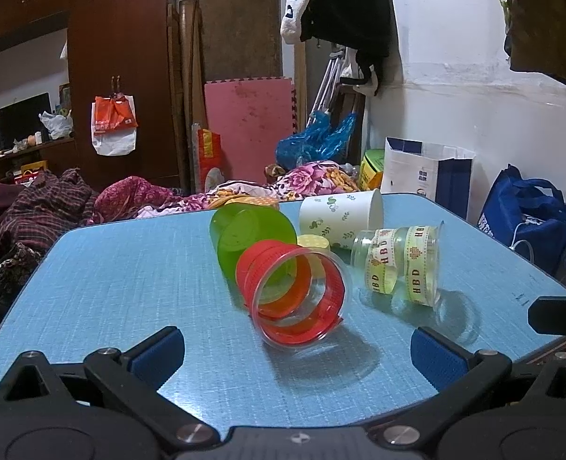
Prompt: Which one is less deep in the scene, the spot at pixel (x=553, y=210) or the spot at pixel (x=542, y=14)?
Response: the spot at pixel (x=542, y=14)

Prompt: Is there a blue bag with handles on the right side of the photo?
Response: Yes, a blue bag with handles is at the right edge.

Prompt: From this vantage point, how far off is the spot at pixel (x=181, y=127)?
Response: 248.2 cm

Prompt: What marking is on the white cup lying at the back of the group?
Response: It has small green leaf-like prints on it.

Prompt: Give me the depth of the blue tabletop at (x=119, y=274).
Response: 34.3 cm

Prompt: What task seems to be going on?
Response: Picking up or sorting cups

